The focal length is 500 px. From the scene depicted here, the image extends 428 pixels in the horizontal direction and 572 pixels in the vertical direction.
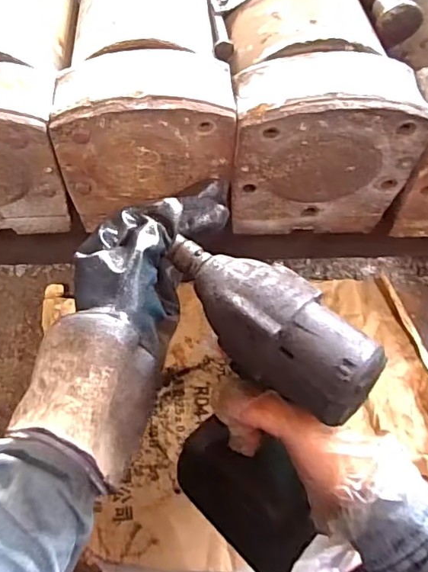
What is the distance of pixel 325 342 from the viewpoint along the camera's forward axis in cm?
31.6

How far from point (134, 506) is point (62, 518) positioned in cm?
50.9

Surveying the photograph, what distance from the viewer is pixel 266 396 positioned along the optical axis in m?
0.359

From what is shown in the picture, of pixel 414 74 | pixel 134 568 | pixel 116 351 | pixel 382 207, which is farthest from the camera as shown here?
pixel 134 568

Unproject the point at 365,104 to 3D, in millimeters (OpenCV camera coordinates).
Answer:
(119, -146, 397)

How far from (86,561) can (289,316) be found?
577mm

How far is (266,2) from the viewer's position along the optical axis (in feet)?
1.491

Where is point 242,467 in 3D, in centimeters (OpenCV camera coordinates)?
(1.7, 13.2, 43.5)

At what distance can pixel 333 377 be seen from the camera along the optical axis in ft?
1.022

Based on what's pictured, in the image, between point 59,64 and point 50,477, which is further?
point 59,64

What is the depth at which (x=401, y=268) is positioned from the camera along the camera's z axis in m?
1.051

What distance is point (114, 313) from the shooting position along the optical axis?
33.7cm

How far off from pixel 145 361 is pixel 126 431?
0.044m

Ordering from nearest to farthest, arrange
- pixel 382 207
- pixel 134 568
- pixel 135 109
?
pixel 135 109 → pixel 382 207 → pixel 134 568

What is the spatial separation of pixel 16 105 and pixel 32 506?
0.958 feet

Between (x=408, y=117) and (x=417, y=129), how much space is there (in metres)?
0.018

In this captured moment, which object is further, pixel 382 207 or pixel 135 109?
pixel 382 207

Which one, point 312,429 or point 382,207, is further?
point 382,207

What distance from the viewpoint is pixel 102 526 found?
0.777 metres

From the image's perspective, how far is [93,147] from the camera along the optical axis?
1.359 ft

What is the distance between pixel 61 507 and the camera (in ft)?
1.084

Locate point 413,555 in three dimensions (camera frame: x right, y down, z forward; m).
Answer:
(0.109, 0.145, 0.349)

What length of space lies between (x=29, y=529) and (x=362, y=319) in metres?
0.653
